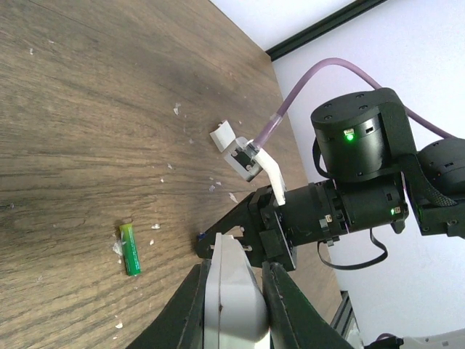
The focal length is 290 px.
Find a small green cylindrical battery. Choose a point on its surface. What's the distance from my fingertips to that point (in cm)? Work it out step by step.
Where the fingertips would meet: at (237, 280), depth ≈ 9.5 cm
Small green cylindrical battery: at (128, 241), depth ≈ 23.8 cm
Ahead = object depth − fingertip depth = 23.8 − 9.5 = 14.3 cm
Right of the fingertips ≈ -9.0 cm
Down from the fingertips ≈ 1.9 cm
Distance = √(ahead² + right² + down²) = √(14.3² + (-9.0)² + 1.9²) = 17.0 cm
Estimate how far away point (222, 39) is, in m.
0.573
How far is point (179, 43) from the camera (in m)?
0.426
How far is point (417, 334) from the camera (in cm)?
69.9
